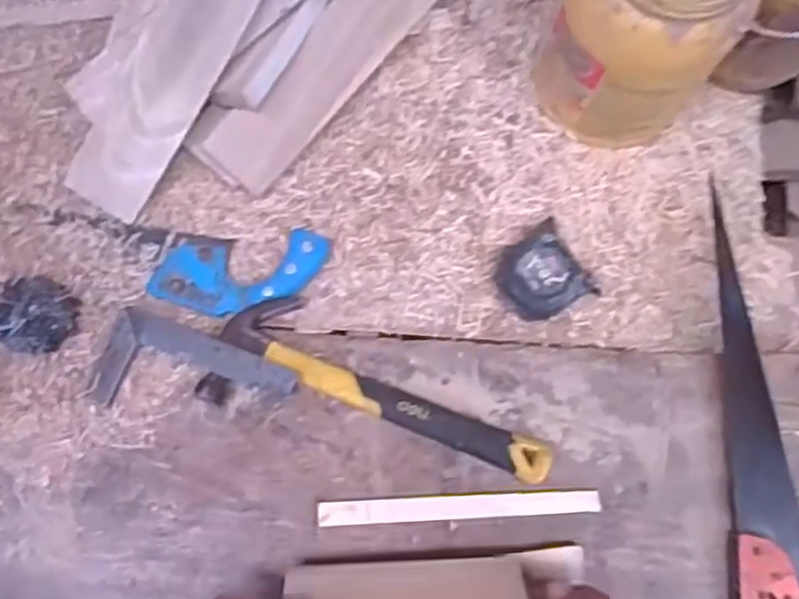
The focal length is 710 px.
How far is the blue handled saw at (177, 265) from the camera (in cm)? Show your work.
Opposite edges: (19, 212), (330, 240)
Actual size ≈ 31.3 cm
Apparent size = √((330 - 19)² + (240 - 212)²) = 312 px
Distance from the camera = focal length · actual size / apparent size = 710 · 31.3 / 312 = 71.2 cm
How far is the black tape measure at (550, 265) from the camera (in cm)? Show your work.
Opposite edges: (514, 242), (563, 312)
Actual size ≈ 8.5 cm
Apparent size = √((563 - 514)² + (312 - 242)²) = 85 px
Distance from the camera = focal length · actual size / apparent size = 710 · 8.5 / 85 = 71.0 cm
